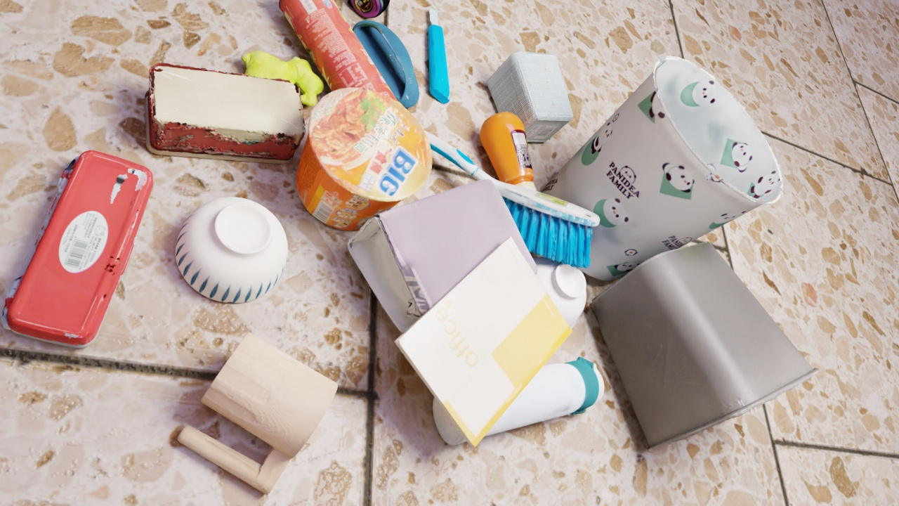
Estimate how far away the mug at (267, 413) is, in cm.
62.9
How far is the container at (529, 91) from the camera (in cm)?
100.0
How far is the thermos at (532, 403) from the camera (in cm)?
78.0
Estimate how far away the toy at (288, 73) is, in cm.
82.8
